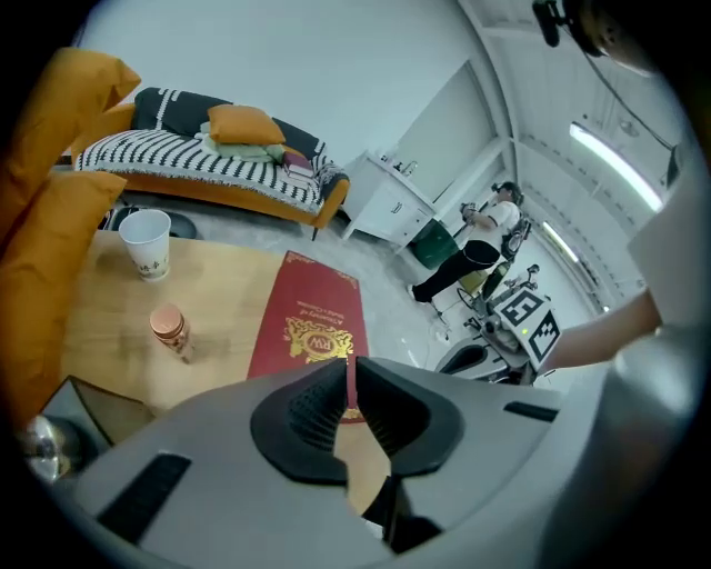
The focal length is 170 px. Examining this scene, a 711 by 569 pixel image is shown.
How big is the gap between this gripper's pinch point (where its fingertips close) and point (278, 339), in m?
0.134

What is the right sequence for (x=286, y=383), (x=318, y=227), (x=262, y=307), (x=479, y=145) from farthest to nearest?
1. (x=479, y=145)
2. (x=318, y=227)
3. (x=262, y=307)
4. (x=286, y=383)

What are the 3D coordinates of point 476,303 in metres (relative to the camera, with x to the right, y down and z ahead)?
(2.388, 0.466, 2.822)

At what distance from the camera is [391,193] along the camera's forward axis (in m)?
1.395

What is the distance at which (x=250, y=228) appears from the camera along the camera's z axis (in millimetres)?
994

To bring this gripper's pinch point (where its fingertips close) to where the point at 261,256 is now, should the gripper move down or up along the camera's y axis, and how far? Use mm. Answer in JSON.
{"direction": "up", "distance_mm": 105}

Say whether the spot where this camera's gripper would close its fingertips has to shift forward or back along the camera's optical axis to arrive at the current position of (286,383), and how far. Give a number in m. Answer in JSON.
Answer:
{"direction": "back", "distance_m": 0.034}

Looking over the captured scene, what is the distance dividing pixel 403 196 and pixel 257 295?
1584mm

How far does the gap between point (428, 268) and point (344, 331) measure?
9.211 ft

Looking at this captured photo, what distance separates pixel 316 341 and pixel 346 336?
5.4cm

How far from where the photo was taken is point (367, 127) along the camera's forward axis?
121.0 centimetres

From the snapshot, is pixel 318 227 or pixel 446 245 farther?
pixel 446 245

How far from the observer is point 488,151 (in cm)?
186.1

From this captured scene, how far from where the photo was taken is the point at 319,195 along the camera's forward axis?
0.995 metres

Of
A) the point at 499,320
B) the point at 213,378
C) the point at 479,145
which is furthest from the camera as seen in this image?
the point at 479,145

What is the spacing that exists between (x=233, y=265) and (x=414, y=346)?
1239mm

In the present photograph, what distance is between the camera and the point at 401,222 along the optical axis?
176.2 centimetres

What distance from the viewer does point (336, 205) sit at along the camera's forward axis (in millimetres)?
1062

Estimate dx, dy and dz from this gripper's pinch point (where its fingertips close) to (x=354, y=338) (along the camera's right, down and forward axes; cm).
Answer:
(-0.6, 4.3, 15.7)

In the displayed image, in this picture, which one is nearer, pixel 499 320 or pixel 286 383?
pixel 286 383

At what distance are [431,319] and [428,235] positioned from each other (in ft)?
4.945

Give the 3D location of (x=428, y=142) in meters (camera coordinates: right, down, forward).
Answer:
(0.924, -1.706, 1.621)

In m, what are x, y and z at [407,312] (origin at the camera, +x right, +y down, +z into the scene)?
(0.468, 0.287, 1.409)

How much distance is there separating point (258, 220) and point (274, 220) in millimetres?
141

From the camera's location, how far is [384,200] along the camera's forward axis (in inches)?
56.52

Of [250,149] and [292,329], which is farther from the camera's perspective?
[250,149]

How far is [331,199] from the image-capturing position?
3.352 ft
